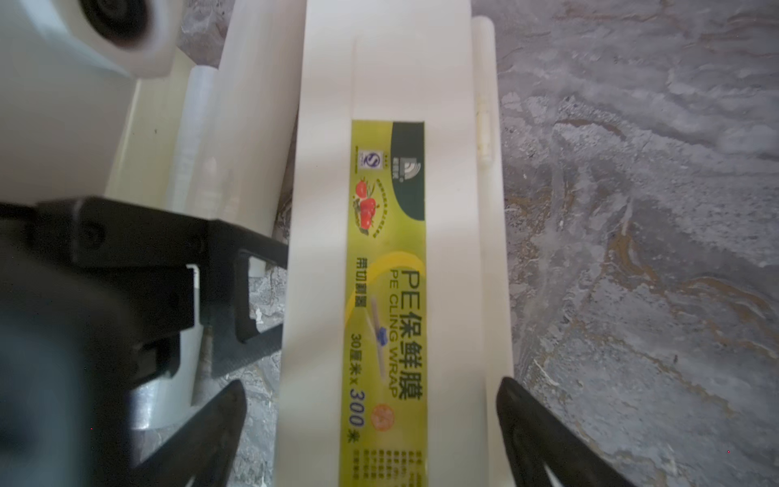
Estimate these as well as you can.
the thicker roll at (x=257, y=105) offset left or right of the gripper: 94 millimeters left
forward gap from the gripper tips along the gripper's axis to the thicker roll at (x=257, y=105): 173 millimeters
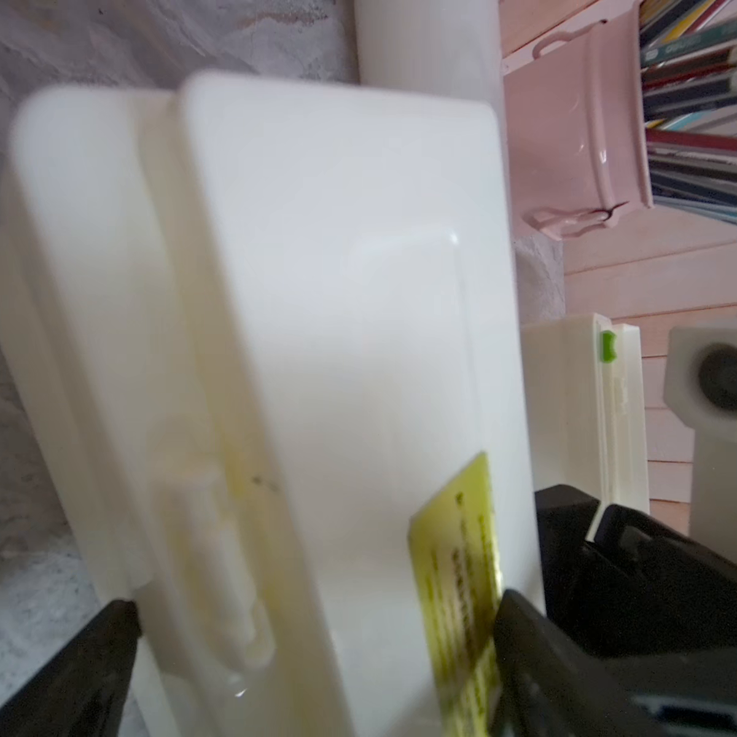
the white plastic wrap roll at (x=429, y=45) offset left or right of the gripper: 54 millimeters right
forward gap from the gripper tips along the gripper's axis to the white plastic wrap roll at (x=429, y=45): 172 millimeters
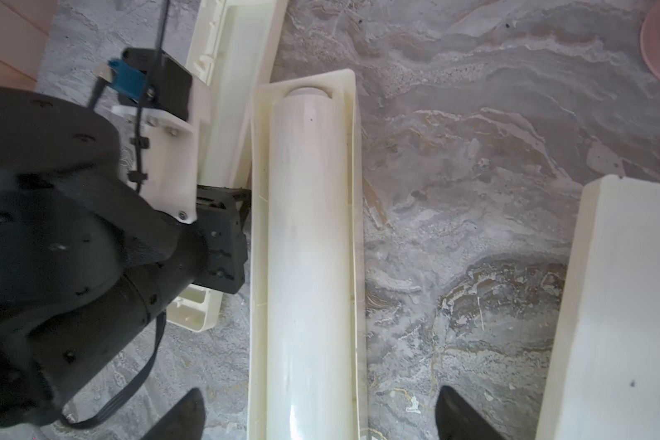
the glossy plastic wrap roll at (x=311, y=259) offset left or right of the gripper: 10 millimeters left
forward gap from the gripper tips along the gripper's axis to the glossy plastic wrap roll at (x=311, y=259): 109 millimeters
